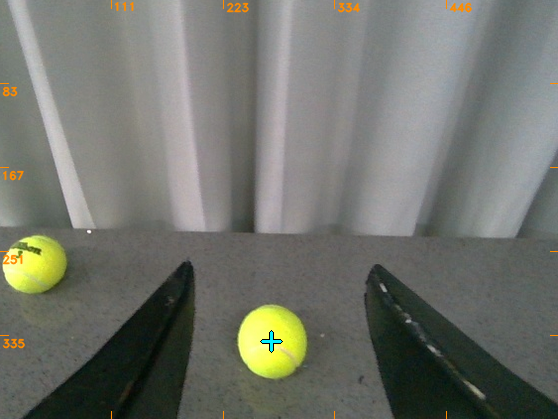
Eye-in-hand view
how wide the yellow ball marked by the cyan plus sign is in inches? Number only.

2.7

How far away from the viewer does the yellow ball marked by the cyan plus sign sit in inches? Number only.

14.2

